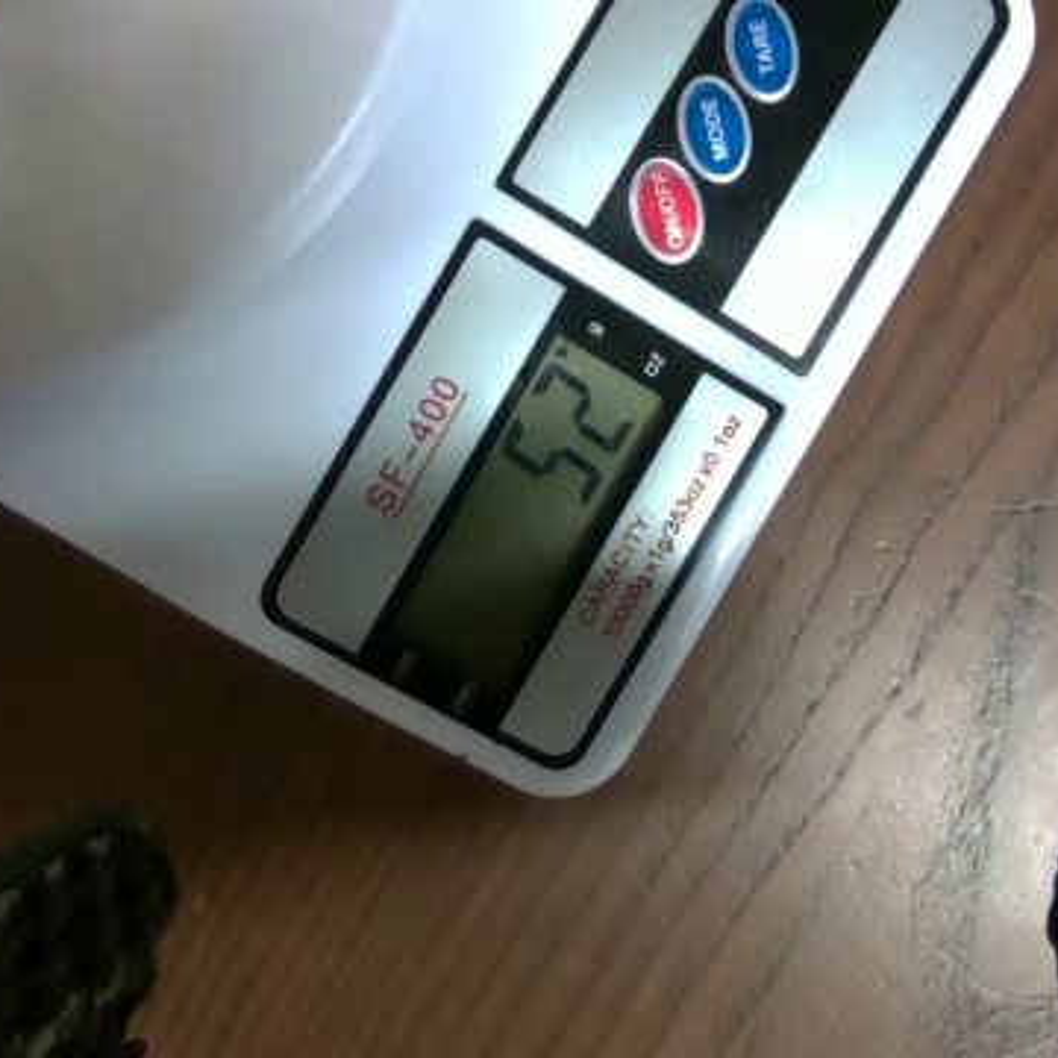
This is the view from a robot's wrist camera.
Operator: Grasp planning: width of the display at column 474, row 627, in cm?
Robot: 2.0cm
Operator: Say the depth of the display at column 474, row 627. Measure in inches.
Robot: 5.8in
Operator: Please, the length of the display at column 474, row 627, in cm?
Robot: 5.3cm
